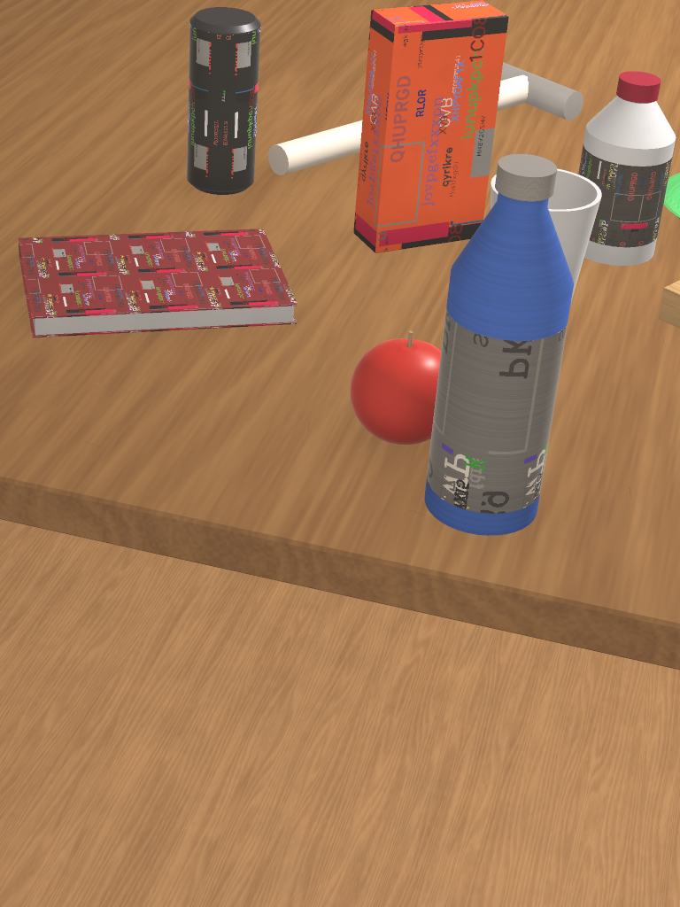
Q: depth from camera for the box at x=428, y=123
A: Close to 116.9 centimetres.
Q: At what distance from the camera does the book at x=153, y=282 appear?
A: It's about 111.2 centimetres away.
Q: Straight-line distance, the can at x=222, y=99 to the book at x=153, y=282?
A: 19.7 centimetres
